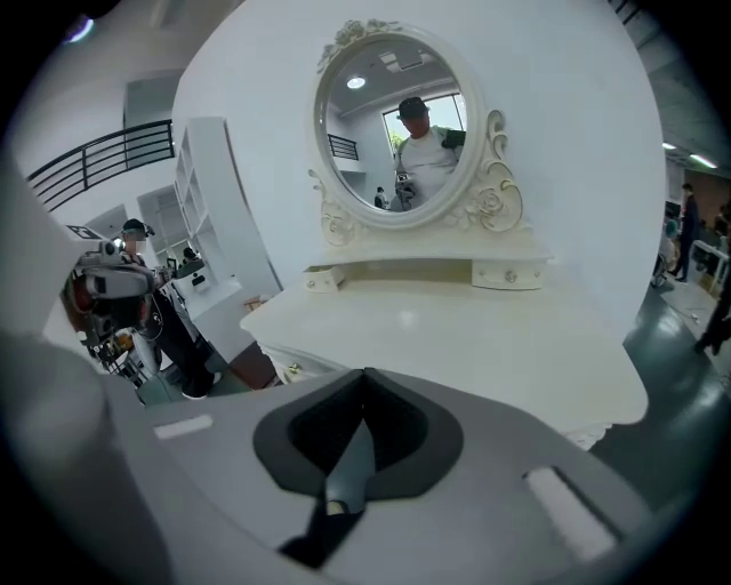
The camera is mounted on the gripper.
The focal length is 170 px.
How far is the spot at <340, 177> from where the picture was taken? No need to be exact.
22 in
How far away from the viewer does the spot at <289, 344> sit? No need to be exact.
15 in
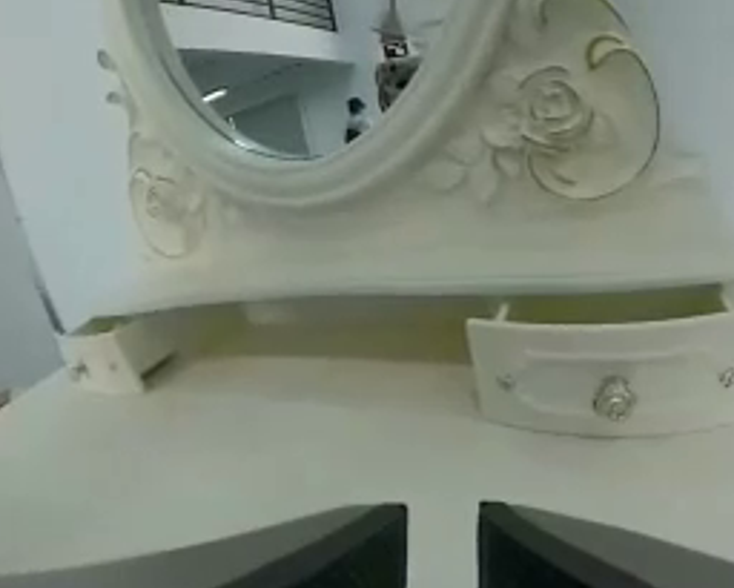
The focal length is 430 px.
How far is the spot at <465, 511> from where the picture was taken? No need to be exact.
9 in
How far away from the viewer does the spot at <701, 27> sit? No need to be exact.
10 in
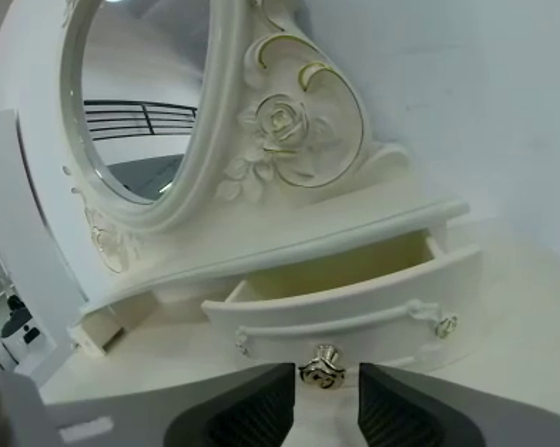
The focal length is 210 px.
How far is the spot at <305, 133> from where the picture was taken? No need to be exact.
9 in
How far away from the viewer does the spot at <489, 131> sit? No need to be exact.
7 in
